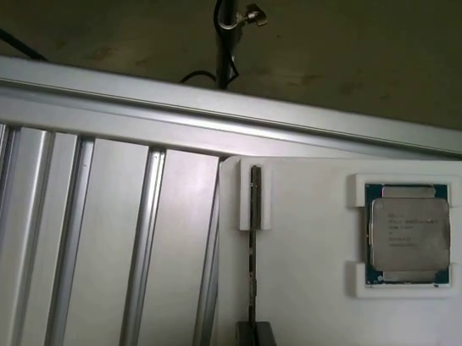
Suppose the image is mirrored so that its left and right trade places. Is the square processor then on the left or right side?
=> left
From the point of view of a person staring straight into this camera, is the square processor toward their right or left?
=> left
